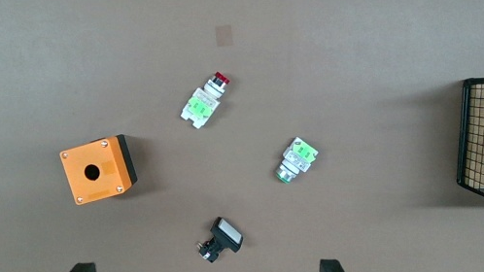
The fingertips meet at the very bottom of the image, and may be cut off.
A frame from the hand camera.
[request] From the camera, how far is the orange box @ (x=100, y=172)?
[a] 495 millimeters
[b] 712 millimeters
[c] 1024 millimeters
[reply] [a]
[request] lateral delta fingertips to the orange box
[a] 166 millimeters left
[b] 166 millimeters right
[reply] [a]
